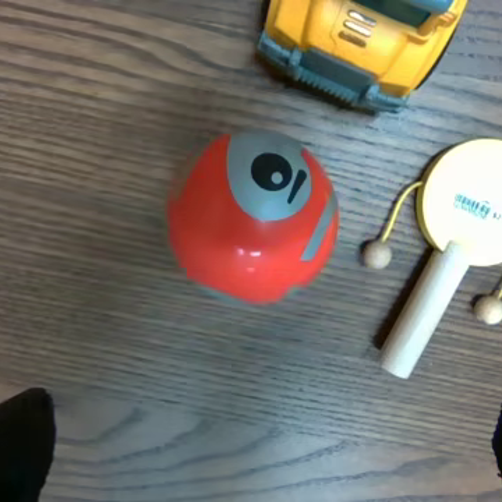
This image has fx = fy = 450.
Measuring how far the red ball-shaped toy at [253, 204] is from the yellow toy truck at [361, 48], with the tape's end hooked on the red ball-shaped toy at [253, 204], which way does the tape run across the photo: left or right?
right

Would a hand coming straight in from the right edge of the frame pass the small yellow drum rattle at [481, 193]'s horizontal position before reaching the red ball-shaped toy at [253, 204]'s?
yes

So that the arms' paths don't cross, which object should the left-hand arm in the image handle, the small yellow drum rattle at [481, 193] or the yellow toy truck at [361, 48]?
the yellow toy truck

